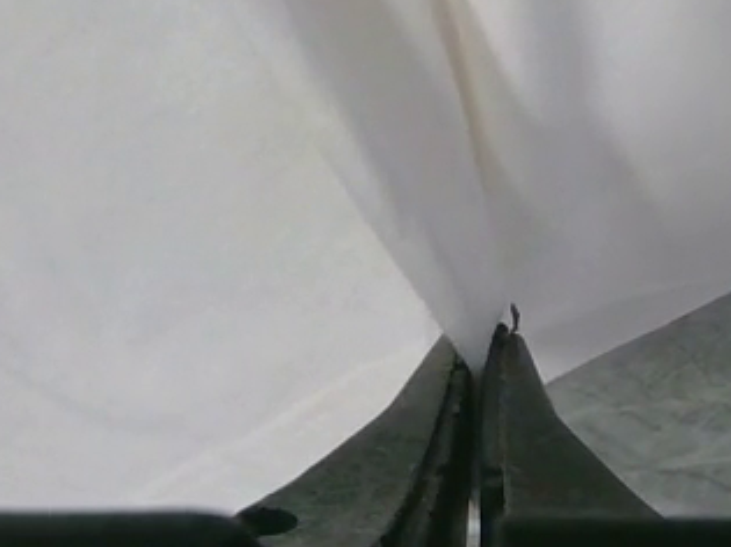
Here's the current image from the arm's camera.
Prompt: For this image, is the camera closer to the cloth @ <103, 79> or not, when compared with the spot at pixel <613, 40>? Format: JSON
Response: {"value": false}

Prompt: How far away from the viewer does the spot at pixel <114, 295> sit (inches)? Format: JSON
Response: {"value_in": 7.6}

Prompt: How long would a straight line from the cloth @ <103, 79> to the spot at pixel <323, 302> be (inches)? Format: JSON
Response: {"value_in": 2.3}

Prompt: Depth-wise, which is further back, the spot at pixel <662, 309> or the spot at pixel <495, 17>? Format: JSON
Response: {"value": "spot at pixel <662, 309>"}

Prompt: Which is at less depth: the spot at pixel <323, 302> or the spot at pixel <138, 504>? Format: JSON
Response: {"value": "spot at pixel <323, 302>"}

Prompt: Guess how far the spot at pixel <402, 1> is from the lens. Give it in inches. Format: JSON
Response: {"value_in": 5.5}

